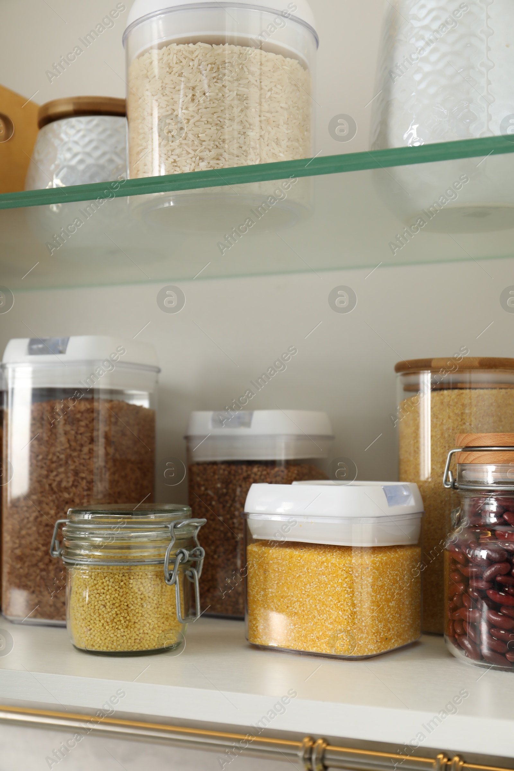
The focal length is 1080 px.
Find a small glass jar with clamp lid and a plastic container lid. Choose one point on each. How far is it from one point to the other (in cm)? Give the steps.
Small glass jar with clamp lid: pixel (130, 576), depth ~ 68.4 cm
Plastic container lid: pixel (337, 513), depth ~ 66.2 cm
Difference across the image ~ 13.6 cm
Depth difference = 68.4 - 66.2 = 2.2 cm
Straight-line distance = sqrt(difference across the image**2 + depth difference**2) = sqrt(13.6**2 + 2.2**2) = 13.8 cm
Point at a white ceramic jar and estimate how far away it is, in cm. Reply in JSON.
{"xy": [78, 143], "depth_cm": 79.0}
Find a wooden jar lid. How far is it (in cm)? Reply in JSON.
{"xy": [80, 108], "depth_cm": 79.8}
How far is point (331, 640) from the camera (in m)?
0.660
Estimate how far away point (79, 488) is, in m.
0.765
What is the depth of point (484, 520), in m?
0.654
